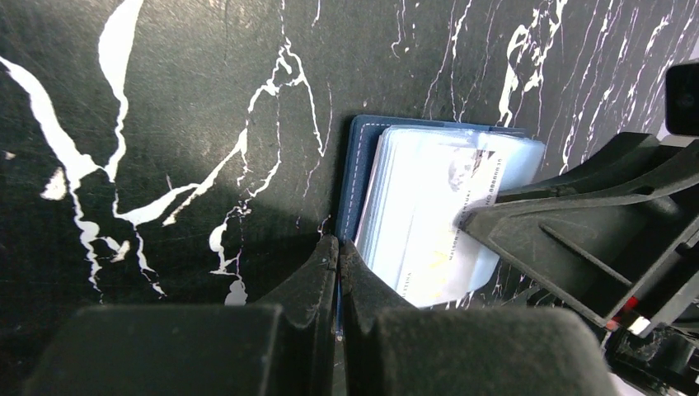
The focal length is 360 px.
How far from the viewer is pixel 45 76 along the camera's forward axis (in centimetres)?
7.6

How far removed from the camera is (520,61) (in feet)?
0.674

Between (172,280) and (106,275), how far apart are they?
0.061ft

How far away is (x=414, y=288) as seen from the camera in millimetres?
178

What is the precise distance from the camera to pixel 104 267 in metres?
0.096

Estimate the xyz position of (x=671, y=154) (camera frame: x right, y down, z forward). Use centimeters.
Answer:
(17.4, -2.5, 18.7)

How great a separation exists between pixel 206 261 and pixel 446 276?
12.7 centimetres

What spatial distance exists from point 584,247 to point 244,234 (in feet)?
0.521

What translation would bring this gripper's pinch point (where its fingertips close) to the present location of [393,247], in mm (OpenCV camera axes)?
(25, 3, 8)

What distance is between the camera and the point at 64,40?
7.6 centimetres

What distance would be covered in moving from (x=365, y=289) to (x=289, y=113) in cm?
6.3

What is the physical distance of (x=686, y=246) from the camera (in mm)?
162

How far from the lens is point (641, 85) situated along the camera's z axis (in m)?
0.397

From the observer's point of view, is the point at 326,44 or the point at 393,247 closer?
the point at 326,44

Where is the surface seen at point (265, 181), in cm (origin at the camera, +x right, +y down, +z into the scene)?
(-2.6, -0.7, 12.1)

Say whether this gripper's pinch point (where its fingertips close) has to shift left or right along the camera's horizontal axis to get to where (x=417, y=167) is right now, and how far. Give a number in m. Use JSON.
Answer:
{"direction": "right", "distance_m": 0.034}

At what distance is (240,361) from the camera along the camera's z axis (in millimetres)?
31

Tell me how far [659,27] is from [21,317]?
536mm

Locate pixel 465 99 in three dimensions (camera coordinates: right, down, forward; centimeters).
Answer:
(6.2, -5.2, 18.1)

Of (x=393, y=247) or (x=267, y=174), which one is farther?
(x=393, y=247)

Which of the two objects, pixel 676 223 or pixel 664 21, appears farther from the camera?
pixel 664 21

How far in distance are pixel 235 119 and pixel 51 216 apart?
0.052 metres

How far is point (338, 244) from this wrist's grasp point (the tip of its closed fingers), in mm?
6

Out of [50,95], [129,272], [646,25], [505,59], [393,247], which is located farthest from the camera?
[646,25]

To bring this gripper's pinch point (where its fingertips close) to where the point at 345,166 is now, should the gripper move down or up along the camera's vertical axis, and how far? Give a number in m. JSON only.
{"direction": "up", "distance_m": 0.031}

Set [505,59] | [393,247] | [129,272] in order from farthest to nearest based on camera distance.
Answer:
1. [505,59]
2. [393,247]
3. [129,272]

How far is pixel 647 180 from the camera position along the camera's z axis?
6.48 inches
